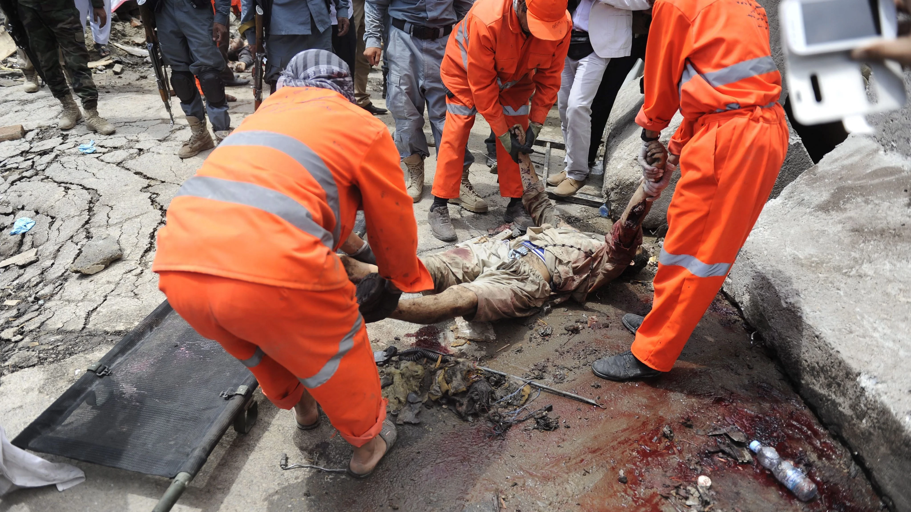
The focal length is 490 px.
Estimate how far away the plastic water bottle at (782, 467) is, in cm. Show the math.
Endpoints: (751, 441), (814, 497)
Real size ≈ 34.5 cm
Size in pixels = √((814 − 751)² + (497 − 441)²) = 84 px
Depth = focal length × real size / size in pixels = 490 × 34.5 / 84 = 201.2 cm
